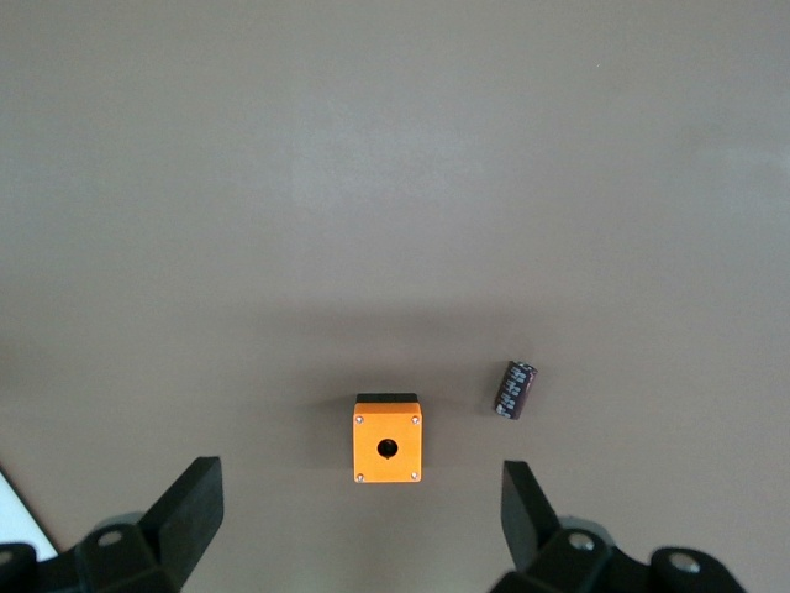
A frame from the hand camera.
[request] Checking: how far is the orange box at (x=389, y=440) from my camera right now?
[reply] about 20.4 inches
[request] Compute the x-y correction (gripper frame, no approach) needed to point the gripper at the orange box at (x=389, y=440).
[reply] 0.2 inches to the right, then 5.3 inches down
